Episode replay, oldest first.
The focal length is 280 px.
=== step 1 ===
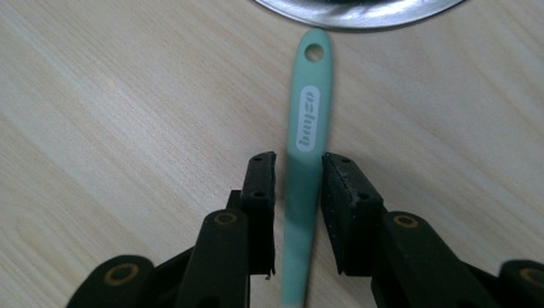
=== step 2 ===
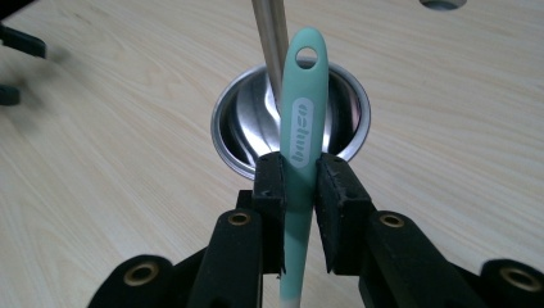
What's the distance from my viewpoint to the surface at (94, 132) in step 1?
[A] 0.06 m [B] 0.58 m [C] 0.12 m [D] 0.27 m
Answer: C
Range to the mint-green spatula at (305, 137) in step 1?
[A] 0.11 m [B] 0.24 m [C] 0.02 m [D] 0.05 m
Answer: A
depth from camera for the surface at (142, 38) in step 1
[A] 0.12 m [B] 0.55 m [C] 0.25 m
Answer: A
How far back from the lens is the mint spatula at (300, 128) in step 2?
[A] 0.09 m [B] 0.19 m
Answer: A
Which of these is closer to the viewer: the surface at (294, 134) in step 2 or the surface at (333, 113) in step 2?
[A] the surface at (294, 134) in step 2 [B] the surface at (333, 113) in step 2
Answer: A
